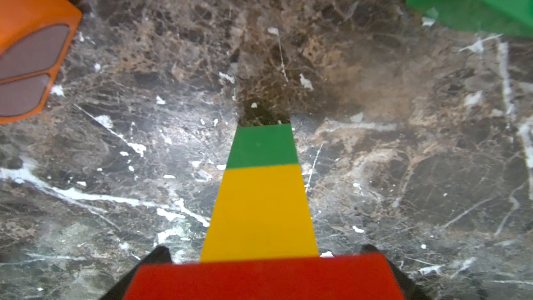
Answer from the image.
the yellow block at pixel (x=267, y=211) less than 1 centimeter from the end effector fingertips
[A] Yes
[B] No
[B]
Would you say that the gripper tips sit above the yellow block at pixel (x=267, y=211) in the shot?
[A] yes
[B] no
[B]
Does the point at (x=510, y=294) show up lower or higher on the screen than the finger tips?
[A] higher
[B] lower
[B]
